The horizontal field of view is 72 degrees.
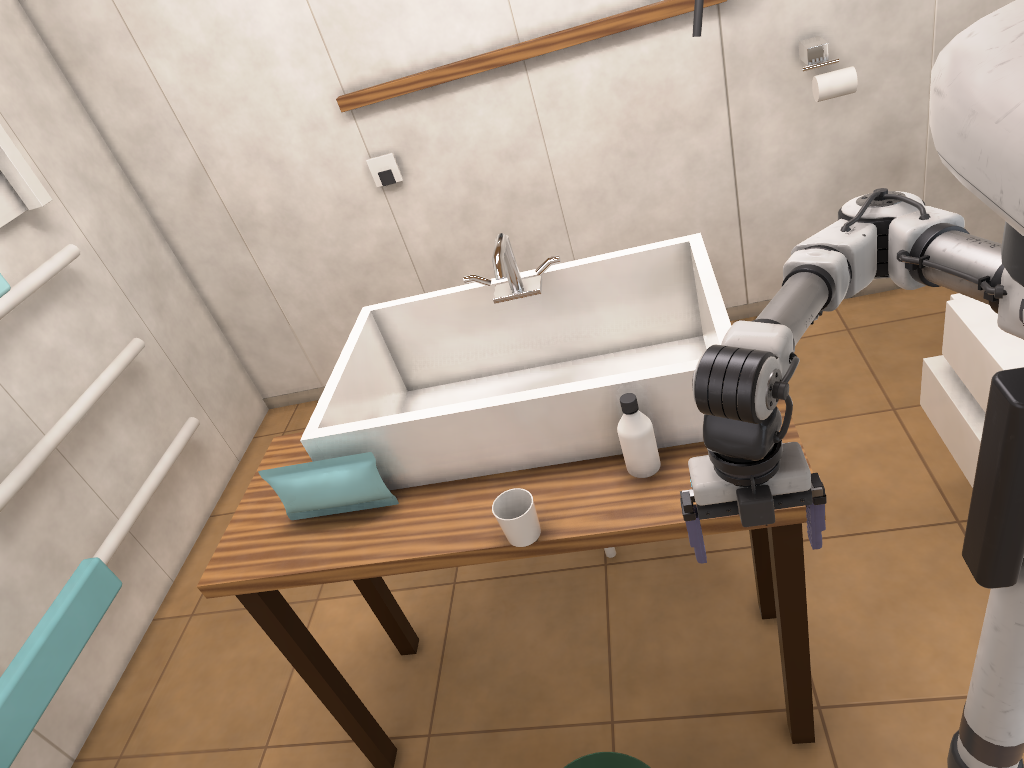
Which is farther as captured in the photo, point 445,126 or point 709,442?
point 445,126

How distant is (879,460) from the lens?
1991 mm

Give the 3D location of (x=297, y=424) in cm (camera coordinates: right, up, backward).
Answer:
(-91.7, -17.3, -300.2)

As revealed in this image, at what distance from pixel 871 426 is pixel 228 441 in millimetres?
2350

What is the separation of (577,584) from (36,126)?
217.1 centimetres

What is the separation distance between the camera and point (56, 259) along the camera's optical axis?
6.773 ft

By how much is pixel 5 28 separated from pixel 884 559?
9.645 feet

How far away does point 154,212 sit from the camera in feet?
8.621

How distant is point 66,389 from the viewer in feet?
6.998

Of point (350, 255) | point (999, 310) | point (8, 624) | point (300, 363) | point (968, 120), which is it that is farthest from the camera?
point (300, 363)

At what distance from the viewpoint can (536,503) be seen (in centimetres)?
117.0

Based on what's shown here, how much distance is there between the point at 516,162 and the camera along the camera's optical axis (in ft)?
7.924

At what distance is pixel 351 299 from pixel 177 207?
2.324 feet

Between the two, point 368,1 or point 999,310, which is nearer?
point 999,310

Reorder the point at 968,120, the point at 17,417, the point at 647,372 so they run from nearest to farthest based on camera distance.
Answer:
1. the point at 968,120
2. the point at 647,372
3. the point at 17,417

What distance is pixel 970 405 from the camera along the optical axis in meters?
1.483

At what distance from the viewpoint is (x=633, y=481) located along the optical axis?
1148 mm

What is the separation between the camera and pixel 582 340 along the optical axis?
1589 mm

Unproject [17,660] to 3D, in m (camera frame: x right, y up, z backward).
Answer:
(-1.024, -0.572, -1.453)

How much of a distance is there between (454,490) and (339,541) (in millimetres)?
219

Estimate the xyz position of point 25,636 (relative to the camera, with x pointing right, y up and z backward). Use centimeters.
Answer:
(-129.4, -67.2, -186.7)

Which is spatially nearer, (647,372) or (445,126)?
(647,372)

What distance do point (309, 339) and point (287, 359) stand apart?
0.516 ft
